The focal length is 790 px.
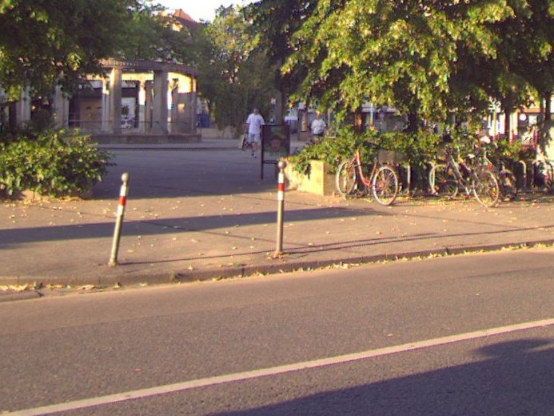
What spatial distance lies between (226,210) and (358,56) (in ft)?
15.6

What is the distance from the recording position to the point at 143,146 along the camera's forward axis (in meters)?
28.4

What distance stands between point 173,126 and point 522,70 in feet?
84.0

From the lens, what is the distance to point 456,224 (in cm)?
1173

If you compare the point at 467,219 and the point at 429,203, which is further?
the point at 429,203

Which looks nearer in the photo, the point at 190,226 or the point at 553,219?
the point at 190,226

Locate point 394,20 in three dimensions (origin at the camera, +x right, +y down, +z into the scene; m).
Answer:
(2.15, -3.29, 14.19)

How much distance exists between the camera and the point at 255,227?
10877 mm

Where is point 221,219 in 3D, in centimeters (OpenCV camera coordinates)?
(-81, 15, 1152)

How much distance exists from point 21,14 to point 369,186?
22.3 ft

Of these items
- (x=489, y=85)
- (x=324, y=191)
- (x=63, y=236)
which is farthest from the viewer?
(x=489, y=85)

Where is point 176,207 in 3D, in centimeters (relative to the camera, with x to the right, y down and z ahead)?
(-159, -2, 1250)

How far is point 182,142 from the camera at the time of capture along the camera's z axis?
31.2 meters

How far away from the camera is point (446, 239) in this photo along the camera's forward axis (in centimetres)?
1048

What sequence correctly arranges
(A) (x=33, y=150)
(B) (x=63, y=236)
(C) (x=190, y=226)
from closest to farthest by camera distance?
(B) (x=63, y=236)
(C) (x=190, y=226)
(A) (x=33, y=150)

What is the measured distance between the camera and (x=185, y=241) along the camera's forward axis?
986cm

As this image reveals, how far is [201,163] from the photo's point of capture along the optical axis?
21312 millimetres

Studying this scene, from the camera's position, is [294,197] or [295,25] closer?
[294,197]

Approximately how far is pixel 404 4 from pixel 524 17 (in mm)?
3320

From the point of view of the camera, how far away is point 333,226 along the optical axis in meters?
11.2

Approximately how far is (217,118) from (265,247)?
206 ft

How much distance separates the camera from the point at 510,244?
1042 cm

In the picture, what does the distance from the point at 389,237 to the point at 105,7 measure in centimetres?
712
